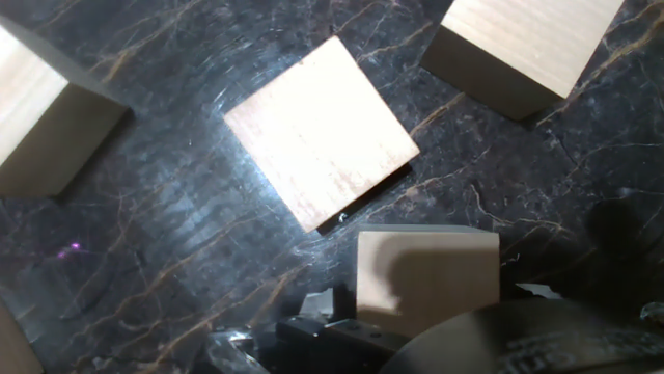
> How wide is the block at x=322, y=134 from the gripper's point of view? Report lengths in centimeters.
Maybe 5.8 cm.
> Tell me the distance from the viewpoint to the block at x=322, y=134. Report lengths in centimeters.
Roughly 19.5 cm.
